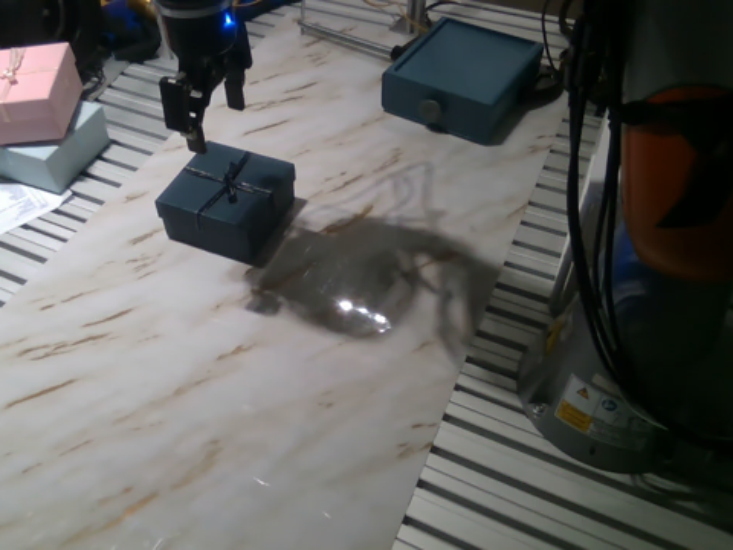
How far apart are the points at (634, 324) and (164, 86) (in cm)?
52.2
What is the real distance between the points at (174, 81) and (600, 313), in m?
0.49
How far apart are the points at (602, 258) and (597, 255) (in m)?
0.008
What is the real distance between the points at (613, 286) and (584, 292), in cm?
3.1
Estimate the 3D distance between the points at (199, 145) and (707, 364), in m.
0.57
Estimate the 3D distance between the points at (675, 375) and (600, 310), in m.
0.09
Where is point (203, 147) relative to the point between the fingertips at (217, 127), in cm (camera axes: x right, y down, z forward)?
-1.1, 3.0, -3.7
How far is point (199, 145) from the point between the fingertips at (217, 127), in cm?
5.1
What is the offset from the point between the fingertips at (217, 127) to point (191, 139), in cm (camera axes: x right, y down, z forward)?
-2.3, 2.4, -5.1
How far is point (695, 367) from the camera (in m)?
0.66
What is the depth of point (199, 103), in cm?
76.5
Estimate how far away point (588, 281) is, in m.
0.70
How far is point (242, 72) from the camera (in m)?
0.83
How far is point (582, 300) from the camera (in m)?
0.70
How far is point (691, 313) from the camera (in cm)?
65.1
